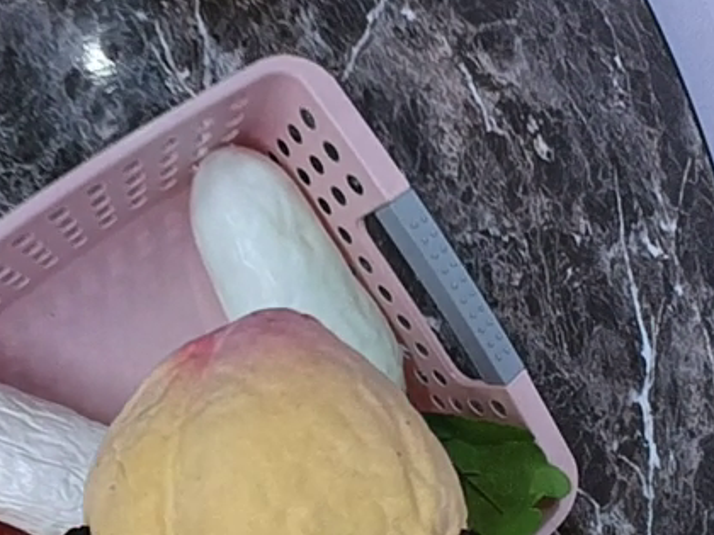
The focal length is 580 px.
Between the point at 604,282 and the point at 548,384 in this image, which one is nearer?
the point at 548,384

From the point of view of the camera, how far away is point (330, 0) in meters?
0.293

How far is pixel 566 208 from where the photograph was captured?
33.2cm

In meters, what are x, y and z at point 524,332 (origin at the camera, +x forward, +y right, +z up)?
(0.312, 0.093, -0.035)

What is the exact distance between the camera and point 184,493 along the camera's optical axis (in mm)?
76

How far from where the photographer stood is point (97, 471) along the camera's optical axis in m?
0.085

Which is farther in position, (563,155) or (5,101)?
(563,155)

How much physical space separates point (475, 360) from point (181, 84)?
183 millimetres

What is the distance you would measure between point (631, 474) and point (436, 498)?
0.310 m

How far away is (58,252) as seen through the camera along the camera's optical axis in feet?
0.675

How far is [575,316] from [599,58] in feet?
0.578

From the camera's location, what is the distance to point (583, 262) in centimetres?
33.3

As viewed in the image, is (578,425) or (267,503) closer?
(267,503)

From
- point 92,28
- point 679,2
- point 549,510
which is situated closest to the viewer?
point 549,510

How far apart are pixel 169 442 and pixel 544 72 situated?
33.1 cm

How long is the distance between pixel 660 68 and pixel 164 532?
1.458ft

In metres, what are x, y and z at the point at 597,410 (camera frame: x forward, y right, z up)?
(0.327, 0.147, -0.085)

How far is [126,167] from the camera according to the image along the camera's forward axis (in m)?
0.180

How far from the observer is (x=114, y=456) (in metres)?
0.085

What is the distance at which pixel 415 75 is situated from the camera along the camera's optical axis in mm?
305

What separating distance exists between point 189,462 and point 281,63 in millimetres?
149

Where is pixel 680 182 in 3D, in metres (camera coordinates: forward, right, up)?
(0.376, 0.235, 0.060)

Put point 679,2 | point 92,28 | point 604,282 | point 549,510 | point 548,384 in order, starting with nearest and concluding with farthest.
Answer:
point 549,510
point 92,28
point 548,384
point 604,282
point 679,2
